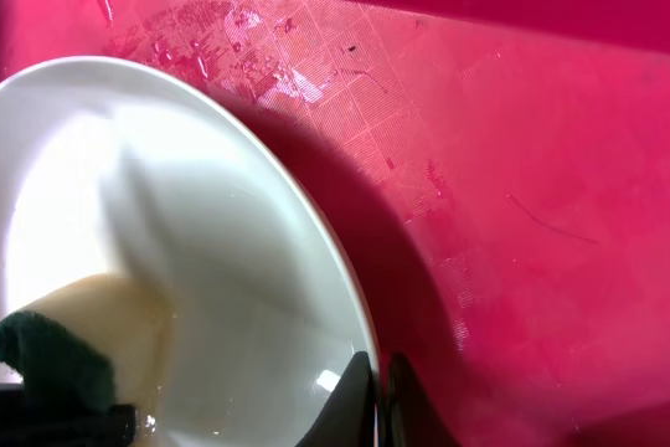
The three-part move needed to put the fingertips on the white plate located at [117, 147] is 0.084 metres to the left, 0.040 metres up and 0.053 metres forward.
